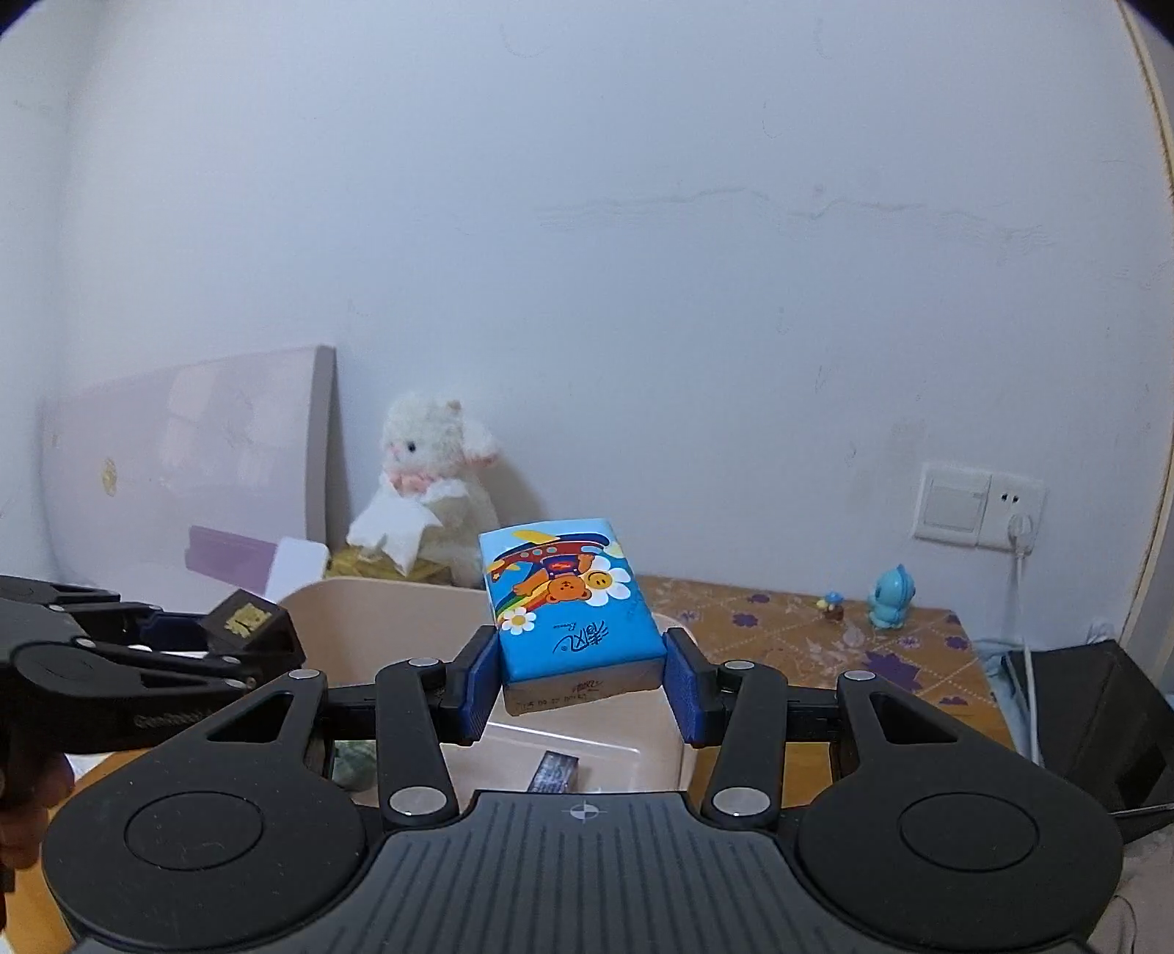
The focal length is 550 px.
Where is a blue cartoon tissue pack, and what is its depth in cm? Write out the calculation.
Pixel: (577, 627)
Edge pixels: (497, 624), (643, 598)
Apparent span = sqrt((643 - 497)**2 + (624 - 598)**2) = 148 px
Real span ~ 3.9 cm
Depth = focal length * real span / apparent span = 550 * 3.9 / 148 = 14.5 cm
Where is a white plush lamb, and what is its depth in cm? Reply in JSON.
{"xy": [430, 508], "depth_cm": 57.2}
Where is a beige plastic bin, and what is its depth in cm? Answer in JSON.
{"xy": [356, 627], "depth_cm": 41.0}
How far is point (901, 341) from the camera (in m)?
0.502
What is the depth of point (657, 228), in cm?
54.9
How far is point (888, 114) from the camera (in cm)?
41.3
